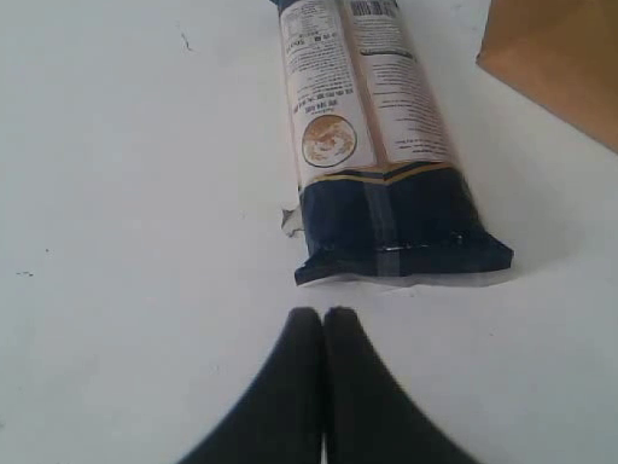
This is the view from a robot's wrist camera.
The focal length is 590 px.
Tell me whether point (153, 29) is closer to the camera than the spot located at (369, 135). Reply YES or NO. NO
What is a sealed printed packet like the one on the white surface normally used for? It is normally used to hold and protect a product until it is opened.
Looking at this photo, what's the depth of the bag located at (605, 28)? 315 millimeters
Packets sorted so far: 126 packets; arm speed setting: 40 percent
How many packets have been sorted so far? So far, 126 packets have been sorted.
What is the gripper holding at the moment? Nothing, it's empty
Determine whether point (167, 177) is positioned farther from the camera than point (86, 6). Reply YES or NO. NO
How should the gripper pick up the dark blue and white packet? Grip it gently across its narrow width so the wrapping doesn't tear or burst.
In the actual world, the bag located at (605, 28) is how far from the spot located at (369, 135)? 139 millimeters
